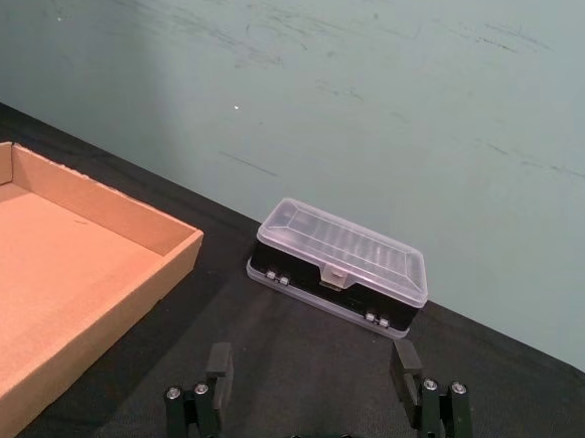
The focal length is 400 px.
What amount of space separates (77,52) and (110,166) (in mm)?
470

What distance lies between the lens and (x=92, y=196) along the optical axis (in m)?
0.348

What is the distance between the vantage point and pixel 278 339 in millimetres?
308

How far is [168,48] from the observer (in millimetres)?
707

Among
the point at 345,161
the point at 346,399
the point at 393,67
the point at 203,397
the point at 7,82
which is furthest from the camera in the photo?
the point at 7,82

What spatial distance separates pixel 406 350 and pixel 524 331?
658 millimetres

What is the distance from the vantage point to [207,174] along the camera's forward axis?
77.7cm

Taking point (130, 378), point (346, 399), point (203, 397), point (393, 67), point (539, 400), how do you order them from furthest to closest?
point (393, 67)
point (539, 400)
point (346, 399)
point (130, 378)
point (203, 397)

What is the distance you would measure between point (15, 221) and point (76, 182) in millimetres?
57

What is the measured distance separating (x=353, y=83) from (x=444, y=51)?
13.7 centimetres

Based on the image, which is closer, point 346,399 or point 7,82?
point 346,399

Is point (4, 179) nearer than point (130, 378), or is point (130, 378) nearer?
point (130, 378)

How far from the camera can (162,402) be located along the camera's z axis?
0.231 metres

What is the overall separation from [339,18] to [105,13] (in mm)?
445

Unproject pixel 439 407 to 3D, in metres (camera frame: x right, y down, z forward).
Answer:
(0.048, 0.061, 0.130)

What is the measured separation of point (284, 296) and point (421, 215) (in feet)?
1.293

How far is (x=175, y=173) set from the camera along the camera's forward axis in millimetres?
800

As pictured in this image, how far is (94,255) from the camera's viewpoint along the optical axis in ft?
1.048

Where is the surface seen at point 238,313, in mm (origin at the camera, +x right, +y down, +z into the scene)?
(-44, 76, 318)

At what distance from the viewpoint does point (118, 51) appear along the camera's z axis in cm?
74.1

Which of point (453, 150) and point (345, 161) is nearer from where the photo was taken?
point (453, 150)

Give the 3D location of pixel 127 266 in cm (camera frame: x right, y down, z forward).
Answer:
(-13.6, 3.9, 32.2)

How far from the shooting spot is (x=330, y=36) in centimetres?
61.7
